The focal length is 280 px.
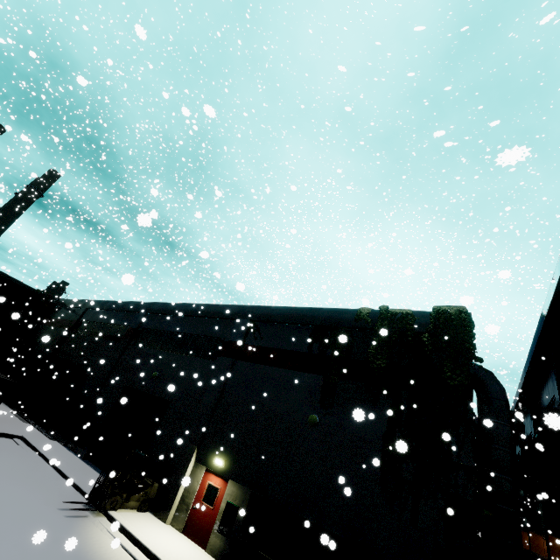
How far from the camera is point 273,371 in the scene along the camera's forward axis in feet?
46.5

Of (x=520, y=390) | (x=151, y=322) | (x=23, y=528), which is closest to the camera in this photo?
(x=23, y=528)

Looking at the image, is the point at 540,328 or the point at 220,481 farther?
the point at 540,328

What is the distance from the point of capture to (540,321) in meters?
17.2

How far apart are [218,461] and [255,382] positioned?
3.71 metres

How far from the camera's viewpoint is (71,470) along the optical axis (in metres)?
14.3

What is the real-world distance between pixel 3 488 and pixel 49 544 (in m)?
4.21

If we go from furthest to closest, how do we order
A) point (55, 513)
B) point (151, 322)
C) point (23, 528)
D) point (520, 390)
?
point (151, 322), point (520, 390), point (55, 513), point (23, 528)

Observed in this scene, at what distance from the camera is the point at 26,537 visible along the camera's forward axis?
8234mm

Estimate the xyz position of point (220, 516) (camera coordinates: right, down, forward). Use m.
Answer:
(-2.43, 9.59, 11.34)

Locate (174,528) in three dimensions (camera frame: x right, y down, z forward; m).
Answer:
(-4.48, 10.57, 11.89)

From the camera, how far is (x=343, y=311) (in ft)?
46.0

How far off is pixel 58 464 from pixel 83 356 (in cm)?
1774

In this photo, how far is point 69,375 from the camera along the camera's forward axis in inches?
938

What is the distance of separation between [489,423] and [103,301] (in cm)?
3153

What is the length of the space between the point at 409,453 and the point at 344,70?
11.1 m

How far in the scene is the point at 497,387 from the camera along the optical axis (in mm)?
10461

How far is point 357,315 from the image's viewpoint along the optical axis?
44.2ft

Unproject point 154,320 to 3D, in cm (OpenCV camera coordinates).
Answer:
(-988, 320, 2203)

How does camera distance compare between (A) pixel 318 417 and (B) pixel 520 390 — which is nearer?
(A) pixel 318 417

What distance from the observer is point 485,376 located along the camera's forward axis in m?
10.8

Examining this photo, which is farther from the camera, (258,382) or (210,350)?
(210,350)

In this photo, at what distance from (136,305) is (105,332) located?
3849mm
